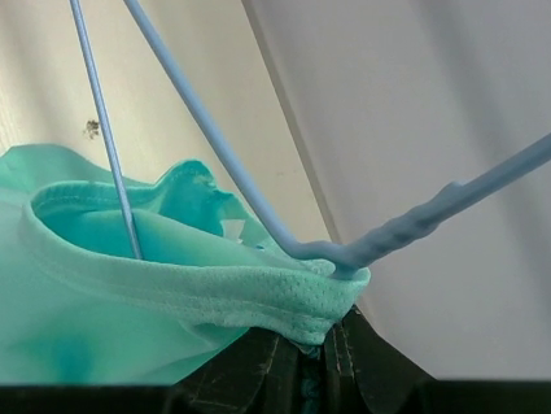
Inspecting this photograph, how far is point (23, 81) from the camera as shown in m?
0.47

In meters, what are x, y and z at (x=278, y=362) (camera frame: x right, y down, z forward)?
(0.001, 0.028, 0.090)

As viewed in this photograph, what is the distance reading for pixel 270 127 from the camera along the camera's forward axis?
0.65m

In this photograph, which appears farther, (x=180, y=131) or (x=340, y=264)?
(x=180, y=131)

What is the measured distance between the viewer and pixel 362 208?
2.194 ft

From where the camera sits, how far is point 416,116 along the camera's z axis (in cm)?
59.1

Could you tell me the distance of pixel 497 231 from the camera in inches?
21.77

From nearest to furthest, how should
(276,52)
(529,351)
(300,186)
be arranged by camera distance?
1. (529,351)
2. (300,186)
3. (276,52)

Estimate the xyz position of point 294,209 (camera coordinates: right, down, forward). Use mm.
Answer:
(25, 4, 640)

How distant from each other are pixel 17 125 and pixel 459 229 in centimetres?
46.3

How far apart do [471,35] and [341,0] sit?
17.4 cm

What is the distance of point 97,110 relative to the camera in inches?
19.29

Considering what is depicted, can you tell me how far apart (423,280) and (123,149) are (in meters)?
0.38

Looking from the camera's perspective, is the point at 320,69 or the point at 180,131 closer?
the point at 180,131

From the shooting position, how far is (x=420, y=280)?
24.86 inches

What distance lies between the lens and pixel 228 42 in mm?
650

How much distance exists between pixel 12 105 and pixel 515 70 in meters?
0.47
